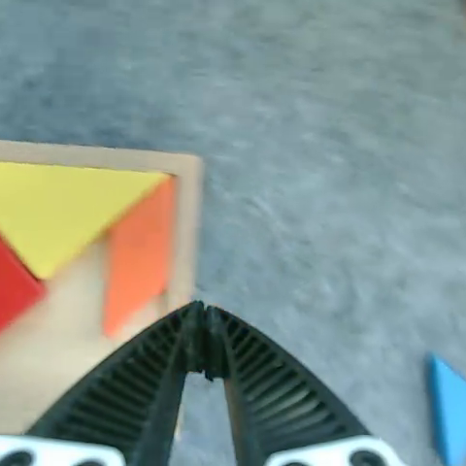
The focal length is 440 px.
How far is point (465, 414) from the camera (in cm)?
18.4
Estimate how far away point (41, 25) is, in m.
0.208
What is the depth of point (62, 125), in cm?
20.0
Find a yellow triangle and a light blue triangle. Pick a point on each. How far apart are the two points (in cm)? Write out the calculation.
Yellow triangle: at (48, 211), depth ≈ 18.4 cm
Light blue triangle: at (464, 415), depth ≈ 18.4 cm
Gap in the image plane ≈ 19.4 cm
Depth gap = 18.4 - 18.4 = 0.0 cm
Straight-line distance = √(gap in the image plane² + depth gap²) = √(19.4² + 0.0²) = 19.4 cm
